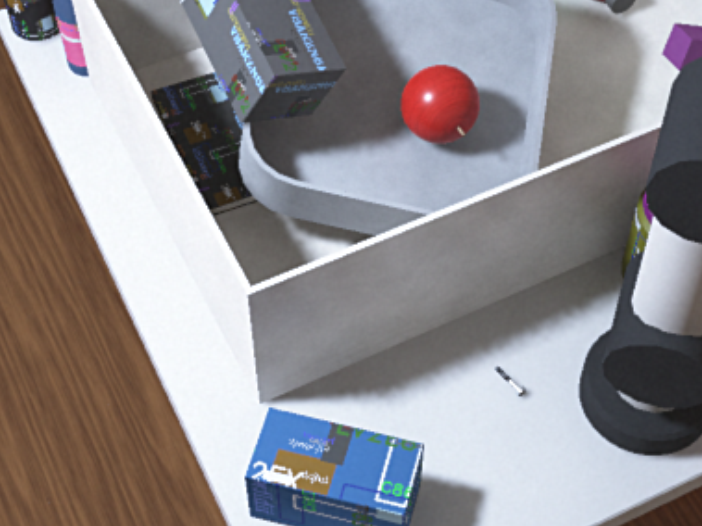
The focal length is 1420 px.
Between the spot at pixel (693, 47) and the bin seen at (382, 47), what's the distance?
=> 1 foot.
Depth of the spot at pixel (202, 75) from the viewer?
=> 5 feet.
Judge whether the spot at pixel (369, 152) lies more than 9.5 feet away from the camera.
=> No.
Guess how far the spot at pixel (263, 132) is from the lens.
=> 4 feet.
How far does the spot at pixel (497, 319) lie from the point of view of this shot?
=> 4 feet.
what is distance of the bin seen at (382, 47) to the camera
=> 4 feet.
Does the spot at pixel (441, 32) or the spot at pixel (36, 280) sit farther from the camera?
=> The spot at pixel (36, 280).
